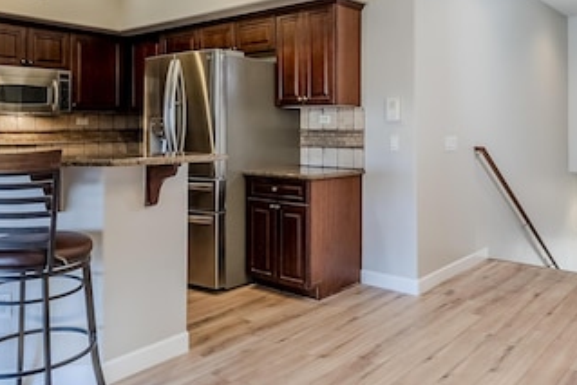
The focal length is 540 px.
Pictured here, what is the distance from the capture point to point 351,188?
13.8 feet

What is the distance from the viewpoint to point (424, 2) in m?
3.93

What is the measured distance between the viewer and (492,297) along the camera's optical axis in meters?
3.88

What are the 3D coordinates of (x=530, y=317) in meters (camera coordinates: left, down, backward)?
(-1.57, 0.80, -3.44)

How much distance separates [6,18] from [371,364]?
14.0ft

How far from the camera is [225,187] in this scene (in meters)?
4.15

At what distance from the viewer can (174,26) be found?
16.8 ft

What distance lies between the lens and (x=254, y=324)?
3538mm

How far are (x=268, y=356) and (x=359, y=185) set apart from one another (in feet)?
5.47

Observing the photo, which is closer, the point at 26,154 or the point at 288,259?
the point at 26,154

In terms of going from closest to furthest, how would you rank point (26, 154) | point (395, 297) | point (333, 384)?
1. point (26, 154)
2. point (333, 384)
3. point (395, 297)

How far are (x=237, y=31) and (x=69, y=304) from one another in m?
2.72

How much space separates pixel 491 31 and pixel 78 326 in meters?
4.22

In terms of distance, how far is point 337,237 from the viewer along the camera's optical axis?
162 inches

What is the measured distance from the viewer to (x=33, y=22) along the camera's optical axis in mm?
5064

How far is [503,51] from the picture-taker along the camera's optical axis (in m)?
5.17

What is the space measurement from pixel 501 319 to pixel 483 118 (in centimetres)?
213

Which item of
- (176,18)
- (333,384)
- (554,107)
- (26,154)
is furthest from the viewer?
(554,107)

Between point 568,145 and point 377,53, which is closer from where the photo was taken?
point 377,53

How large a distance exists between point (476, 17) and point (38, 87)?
403 centimetres

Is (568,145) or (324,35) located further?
(568,145)

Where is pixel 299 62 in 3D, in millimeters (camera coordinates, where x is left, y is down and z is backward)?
(-94, -1024, -4171)

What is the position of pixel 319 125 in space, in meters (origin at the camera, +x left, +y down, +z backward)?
(-0.27, -0.57, -4.52)
